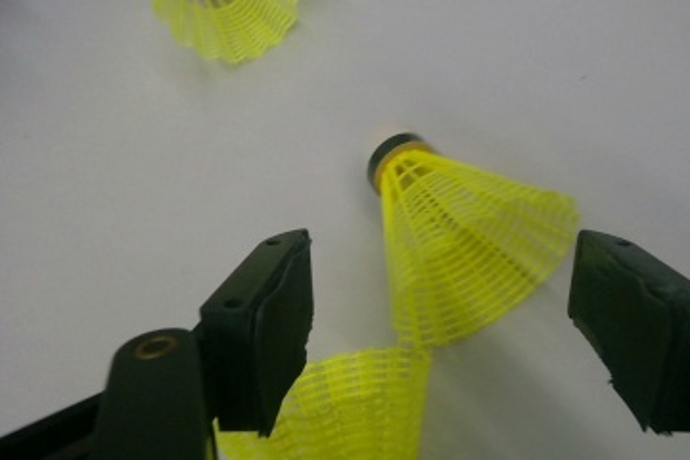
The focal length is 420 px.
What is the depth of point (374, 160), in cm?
17.9
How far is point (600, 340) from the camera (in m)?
0.088
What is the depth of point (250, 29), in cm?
21.0
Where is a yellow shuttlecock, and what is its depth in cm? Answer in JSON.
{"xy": [229, 29], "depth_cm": 20.9}
